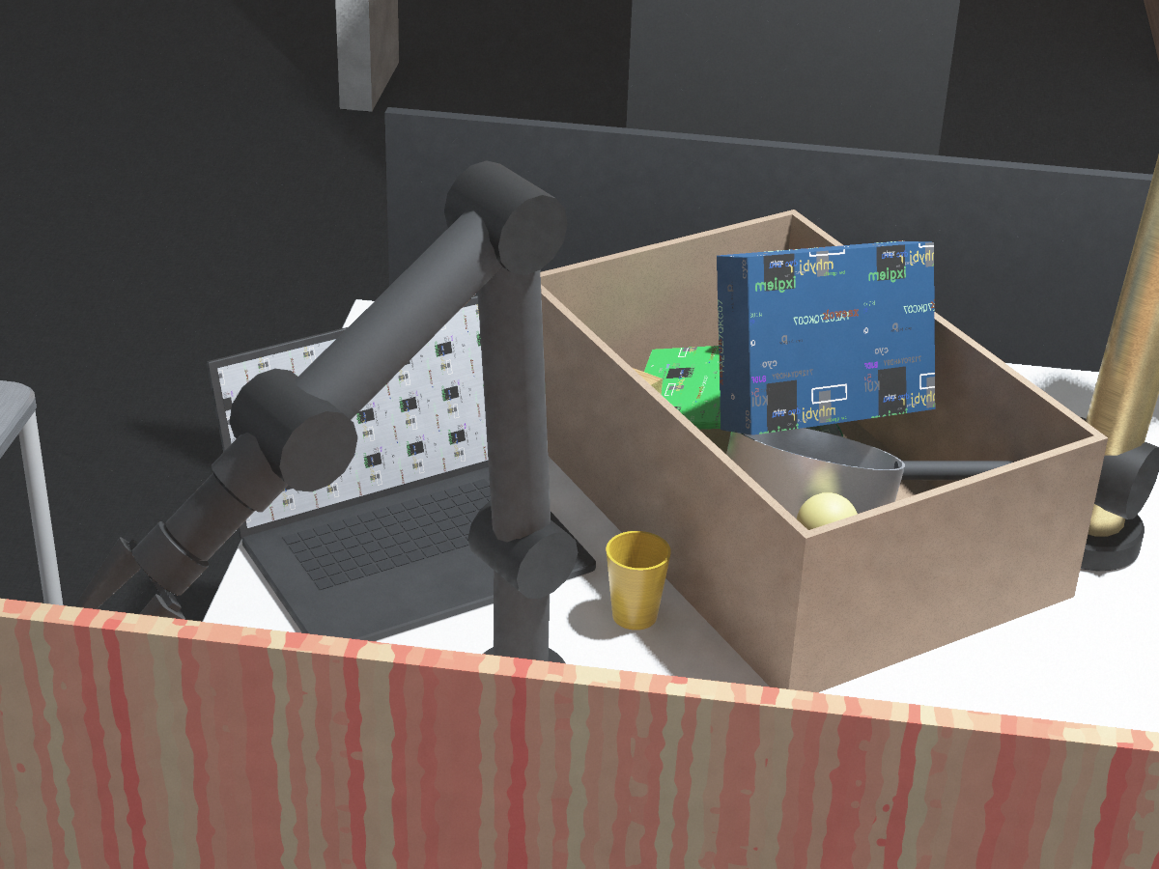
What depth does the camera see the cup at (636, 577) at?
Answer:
7.2 feet
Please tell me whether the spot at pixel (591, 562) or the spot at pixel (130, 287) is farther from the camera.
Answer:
the spot at pixel (130, 287)
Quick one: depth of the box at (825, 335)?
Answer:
7.4 feet
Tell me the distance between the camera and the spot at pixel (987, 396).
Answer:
7.7 feet
